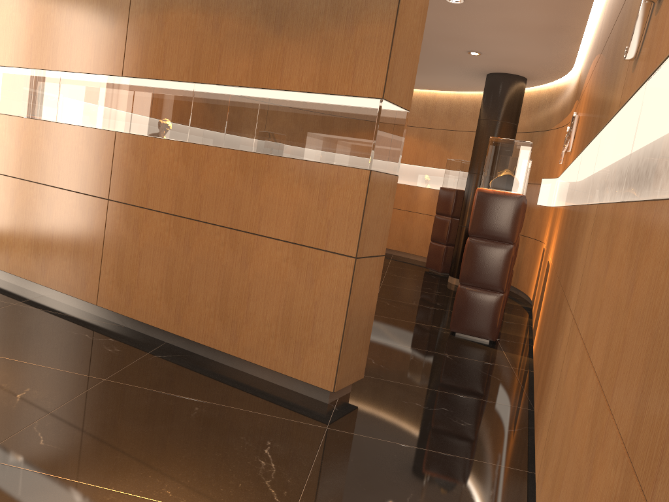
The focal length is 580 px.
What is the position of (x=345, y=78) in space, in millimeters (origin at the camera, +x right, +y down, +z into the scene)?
(63, -1004, 3380)

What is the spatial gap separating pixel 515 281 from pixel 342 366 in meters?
6.44

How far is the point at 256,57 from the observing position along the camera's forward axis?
368cm

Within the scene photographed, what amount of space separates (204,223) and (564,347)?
7.89 ft

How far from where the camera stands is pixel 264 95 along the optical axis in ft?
12.0

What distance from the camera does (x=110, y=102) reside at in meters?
4.36

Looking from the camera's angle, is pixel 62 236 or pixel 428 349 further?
pixel 428 349

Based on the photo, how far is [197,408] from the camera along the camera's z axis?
3206mm

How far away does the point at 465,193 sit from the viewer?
9.19 metres

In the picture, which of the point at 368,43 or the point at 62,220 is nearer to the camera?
the point at 368,43

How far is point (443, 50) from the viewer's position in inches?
312

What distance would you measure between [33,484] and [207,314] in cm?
176

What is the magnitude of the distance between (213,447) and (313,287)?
1.12 m

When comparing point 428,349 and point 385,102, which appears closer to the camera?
point 385,102

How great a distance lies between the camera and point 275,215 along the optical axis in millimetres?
3654

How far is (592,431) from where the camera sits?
5.17 feet

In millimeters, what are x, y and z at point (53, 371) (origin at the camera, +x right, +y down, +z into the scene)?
(-1645, 705, 3388)

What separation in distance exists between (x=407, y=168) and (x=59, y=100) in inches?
311

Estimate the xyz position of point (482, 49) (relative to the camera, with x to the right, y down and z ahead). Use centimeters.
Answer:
(193, -263, 756)

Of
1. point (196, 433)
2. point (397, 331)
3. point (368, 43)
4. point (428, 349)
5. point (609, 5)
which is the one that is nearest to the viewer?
point (196, 433)

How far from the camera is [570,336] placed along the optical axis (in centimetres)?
258

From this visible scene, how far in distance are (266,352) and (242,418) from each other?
612 mm

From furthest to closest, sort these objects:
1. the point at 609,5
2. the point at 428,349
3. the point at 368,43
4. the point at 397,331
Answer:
the point at 397,331
the point at 428,349
the point at 609,5
the point at 368,43
